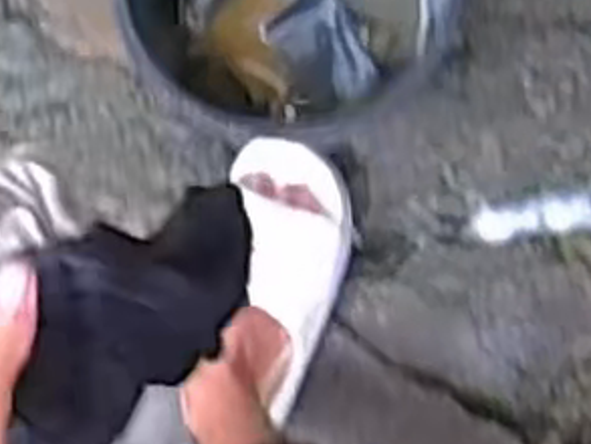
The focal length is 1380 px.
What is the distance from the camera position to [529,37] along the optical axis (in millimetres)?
1303

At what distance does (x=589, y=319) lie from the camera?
1.265 m

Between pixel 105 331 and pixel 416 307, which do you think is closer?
pixel 105 331

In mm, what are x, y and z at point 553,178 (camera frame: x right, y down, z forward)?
(243, -41, 1295)

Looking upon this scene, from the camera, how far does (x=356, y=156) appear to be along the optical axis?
130.9 cm

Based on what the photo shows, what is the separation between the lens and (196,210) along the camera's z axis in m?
0.674

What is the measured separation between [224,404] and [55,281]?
0.561 m

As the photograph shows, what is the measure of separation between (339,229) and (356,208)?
53 mm

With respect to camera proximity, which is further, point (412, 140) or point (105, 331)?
point (412, 140)

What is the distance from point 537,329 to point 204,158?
0.354 meters

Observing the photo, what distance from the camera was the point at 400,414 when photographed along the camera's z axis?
1.276 m

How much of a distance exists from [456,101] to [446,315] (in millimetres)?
202

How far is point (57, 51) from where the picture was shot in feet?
4.416

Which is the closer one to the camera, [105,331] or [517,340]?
[105,331]

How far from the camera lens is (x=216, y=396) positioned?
117.3 centimetres

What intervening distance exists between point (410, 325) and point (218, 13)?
0.342 metres

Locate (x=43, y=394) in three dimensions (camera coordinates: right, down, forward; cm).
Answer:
(-11.7, 8.0, 64.5)

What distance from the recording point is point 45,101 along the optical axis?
134.9cm

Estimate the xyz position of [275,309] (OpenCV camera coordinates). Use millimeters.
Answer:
(-18, 78, 1235)

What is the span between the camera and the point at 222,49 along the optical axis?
1.290 meters
